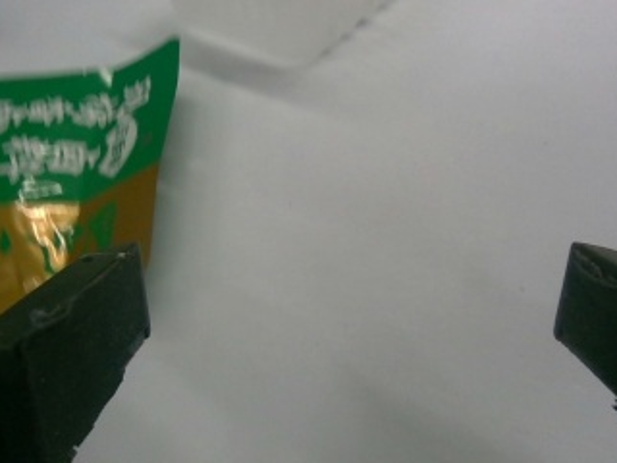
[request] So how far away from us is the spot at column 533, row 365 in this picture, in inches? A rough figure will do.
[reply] 6 in
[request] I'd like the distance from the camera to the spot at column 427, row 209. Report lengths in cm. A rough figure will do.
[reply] 20 cm
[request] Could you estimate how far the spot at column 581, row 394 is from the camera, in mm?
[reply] 151 mm
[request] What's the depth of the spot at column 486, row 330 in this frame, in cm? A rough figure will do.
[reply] 17 cm
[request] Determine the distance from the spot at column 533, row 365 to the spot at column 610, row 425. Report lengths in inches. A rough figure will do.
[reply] 1 in
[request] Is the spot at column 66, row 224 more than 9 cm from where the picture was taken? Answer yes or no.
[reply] yes
